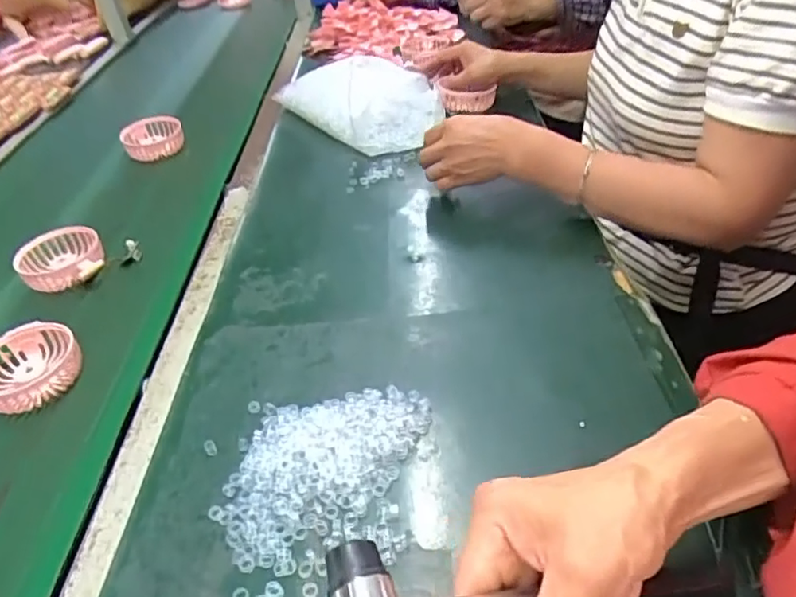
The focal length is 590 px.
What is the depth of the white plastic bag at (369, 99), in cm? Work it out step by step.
Edge pixels: (291, 81), (419, 148)
Real size ≈ 22.0 cm
Size in pixels = √((419 - 291)² + (148 - 81)²) = 144 px
Depth = focal length × real size / size in pixels = 590 × 22.0 / 144 = 90.1 cm
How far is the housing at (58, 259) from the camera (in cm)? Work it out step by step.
Edge pixels: (19, 276), (101, 239)
Real size ≈ 10.1 cm
Size in pixels = √((101 - 19)² + (276 - 239)²) = 90 px
Depth = focal length × real size / size in pixels = 590 × 10.1 / 90 = 66.2 cm
